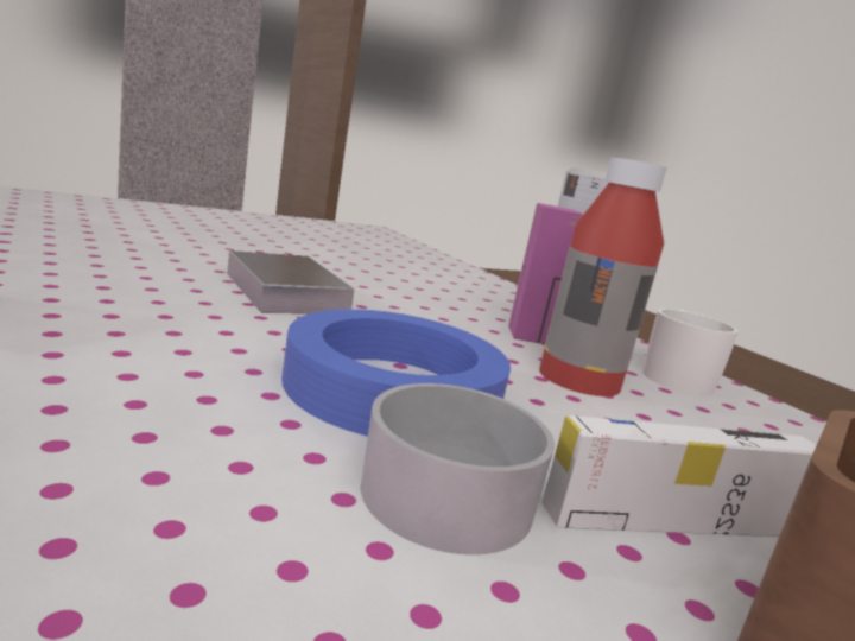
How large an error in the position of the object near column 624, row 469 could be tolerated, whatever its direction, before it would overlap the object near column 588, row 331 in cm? 11.0 centimeters.
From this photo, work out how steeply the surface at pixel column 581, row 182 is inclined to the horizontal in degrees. 89°.
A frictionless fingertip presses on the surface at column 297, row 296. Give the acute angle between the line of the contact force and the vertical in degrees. 90°.
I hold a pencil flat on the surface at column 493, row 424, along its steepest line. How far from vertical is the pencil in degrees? 1°.
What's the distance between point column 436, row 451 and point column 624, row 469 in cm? 6.9 centimeters.
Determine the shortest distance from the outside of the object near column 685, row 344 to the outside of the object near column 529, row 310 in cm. 6.2 centimeters.
